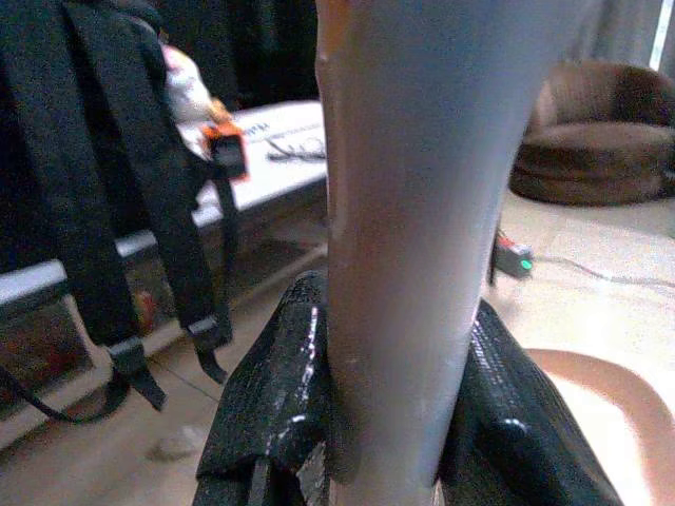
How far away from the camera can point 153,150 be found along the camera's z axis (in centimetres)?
38.2

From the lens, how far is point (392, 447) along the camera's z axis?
6.3 centimetres

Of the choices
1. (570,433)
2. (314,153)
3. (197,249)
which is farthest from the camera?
(314,153)

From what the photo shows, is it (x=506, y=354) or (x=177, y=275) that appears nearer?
(x=506, y=354)

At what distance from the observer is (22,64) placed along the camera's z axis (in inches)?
12.45

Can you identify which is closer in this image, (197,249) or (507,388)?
(507,388)

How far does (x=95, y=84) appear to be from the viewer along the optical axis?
14.04 inches

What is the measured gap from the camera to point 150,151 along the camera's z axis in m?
0.380

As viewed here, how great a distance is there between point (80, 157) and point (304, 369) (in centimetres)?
36.0

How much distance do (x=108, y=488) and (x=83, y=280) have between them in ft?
2.628

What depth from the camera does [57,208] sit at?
0.337m

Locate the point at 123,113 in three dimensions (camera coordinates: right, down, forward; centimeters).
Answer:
(-18.3, -11.8, 36.3)

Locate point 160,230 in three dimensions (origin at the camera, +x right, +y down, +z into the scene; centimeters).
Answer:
(-16.5, -2.1, 39.6)

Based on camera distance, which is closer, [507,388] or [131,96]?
[507,388]

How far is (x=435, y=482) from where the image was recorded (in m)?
0.074

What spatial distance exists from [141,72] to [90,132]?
0.225 feet

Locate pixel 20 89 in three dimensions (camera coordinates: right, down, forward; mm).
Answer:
(-235, -121, 315)

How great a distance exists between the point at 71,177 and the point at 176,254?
10.9 cm

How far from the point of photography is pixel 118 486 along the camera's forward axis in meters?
0.930

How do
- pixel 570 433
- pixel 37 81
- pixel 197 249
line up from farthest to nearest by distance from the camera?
pixel 197 249, pixel 37 81, pixel 570 433

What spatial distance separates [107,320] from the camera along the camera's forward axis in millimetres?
375

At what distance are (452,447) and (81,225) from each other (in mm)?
369

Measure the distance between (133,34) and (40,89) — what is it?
9.8cm
